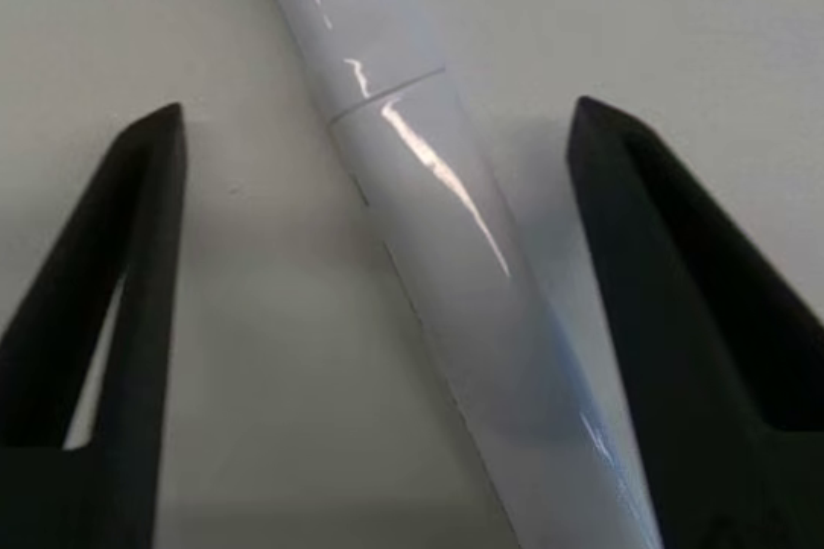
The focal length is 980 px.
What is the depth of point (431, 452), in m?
0.126
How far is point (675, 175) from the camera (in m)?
0.110
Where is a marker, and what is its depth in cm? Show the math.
Location: (377, 73)
Endpoints: (406, 291), (517, 241)
Apparent span = √((517 − 406)² + (291 − 241)²) = 122 px
Actual span ≈ 1.5 cm
Depth = focal length × actual span / apparent span = 980 × 1.5 / 122 = 12.0 cm
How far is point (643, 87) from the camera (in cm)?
13.1
